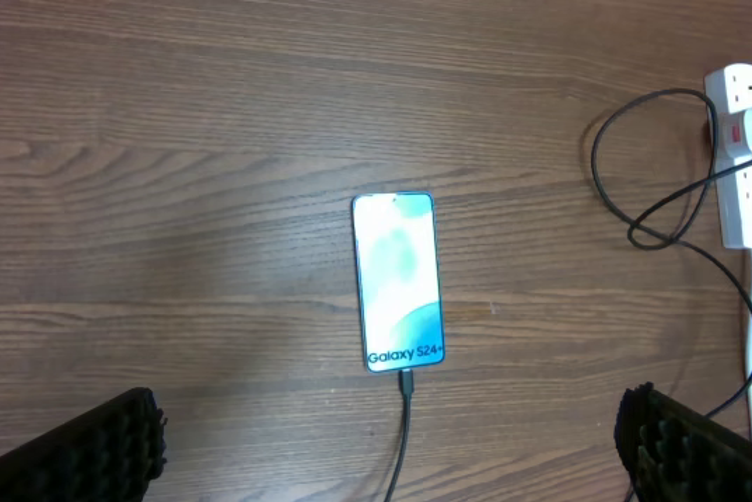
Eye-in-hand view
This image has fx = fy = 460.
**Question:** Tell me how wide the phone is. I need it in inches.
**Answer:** 3 inches

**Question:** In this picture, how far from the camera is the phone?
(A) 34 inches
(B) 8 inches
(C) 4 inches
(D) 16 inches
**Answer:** D

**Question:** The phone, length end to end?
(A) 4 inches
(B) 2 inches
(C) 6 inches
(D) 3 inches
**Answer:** C

